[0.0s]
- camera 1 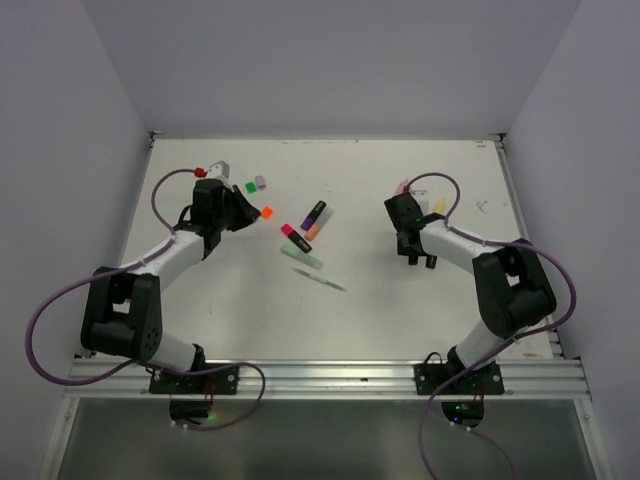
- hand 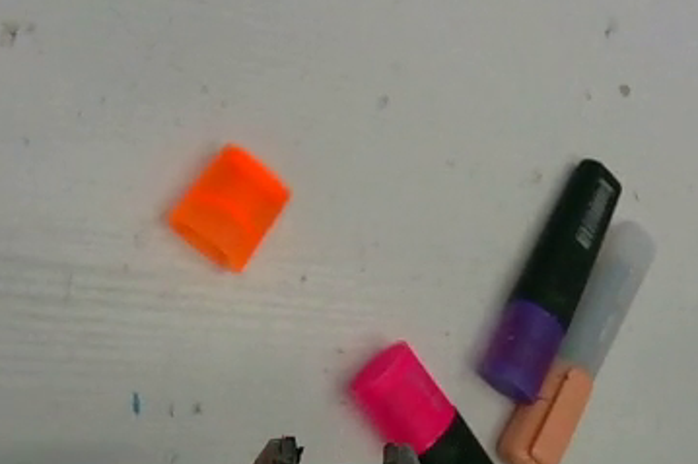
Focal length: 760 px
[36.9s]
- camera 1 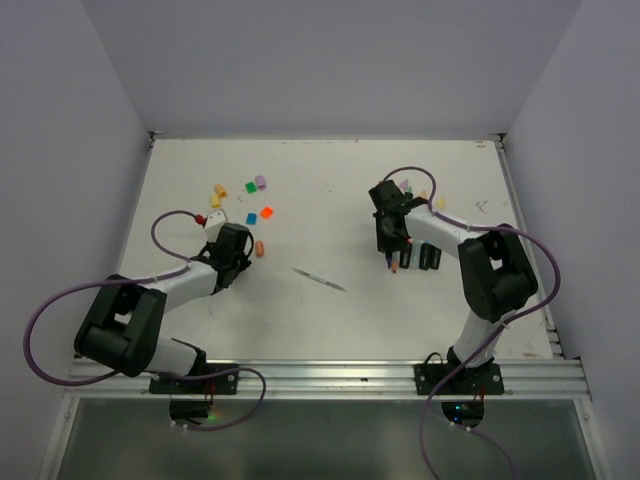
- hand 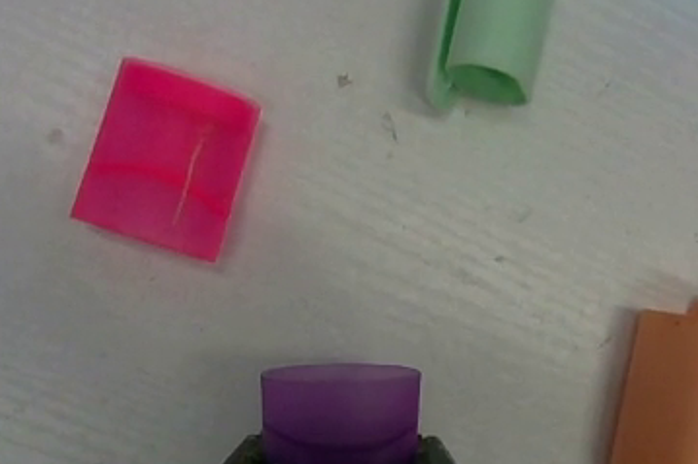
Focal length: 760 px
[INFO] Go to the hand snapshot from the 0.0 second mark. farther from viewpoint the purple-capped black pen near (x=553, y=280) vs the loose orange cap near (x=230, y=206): purple-capped black pen
